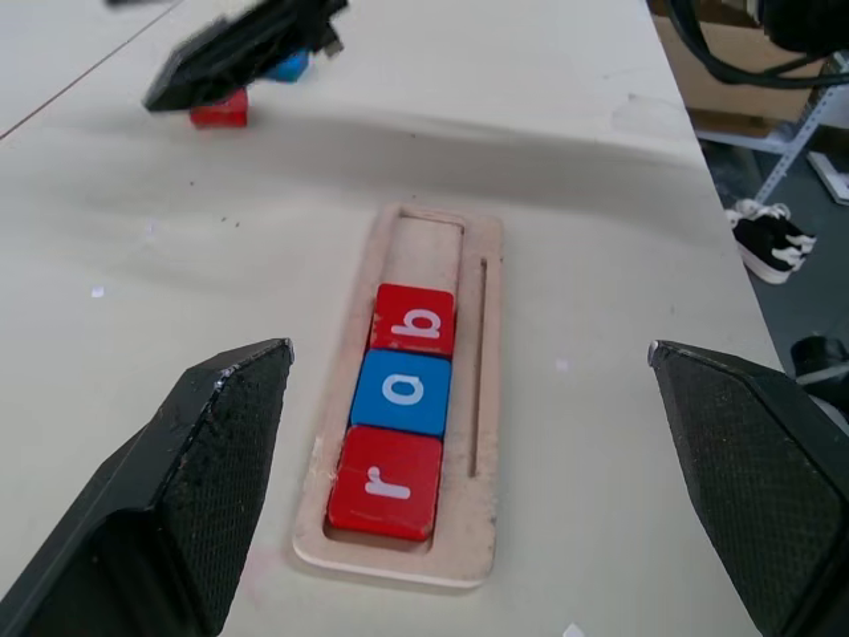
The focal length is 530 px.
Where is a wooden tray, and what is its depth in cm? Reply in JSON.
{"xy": [422, 248], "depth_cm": 23.6}
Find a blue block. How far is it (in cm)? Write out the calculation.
Position in the image: (402, 390)
Edge pixels: (359, 385), (447, 398)
Size in pixels = √((447 - 359)² + (398 - 385)²) = 89 px
True size ≈ 3.1 cm
Distance = focal length × true size / size in pixels = 530 × 3.1 / 89 = 18.5 cm
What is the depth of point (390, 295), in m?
0.207
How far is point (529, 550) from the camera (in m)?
0.158
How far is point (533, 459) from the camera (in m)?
0.178
